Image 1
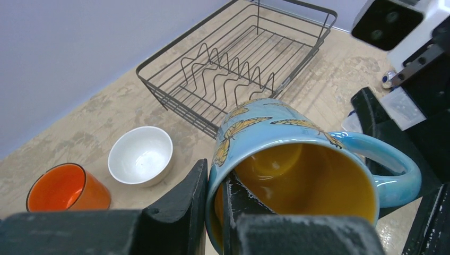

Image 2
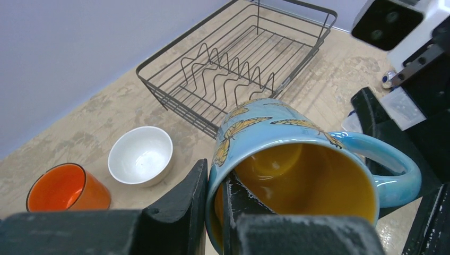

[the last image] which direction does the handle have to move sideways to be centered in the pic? Left.
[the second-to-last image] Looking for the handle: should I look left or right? Right.
